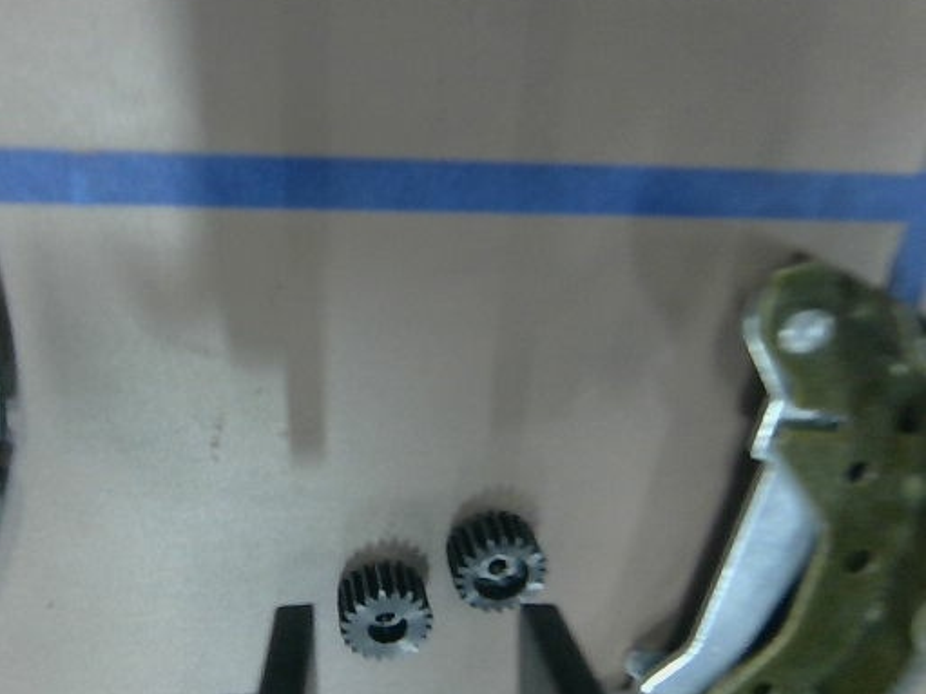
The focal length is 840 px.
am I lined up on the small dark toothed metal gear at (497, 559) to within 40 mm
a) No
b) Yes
b
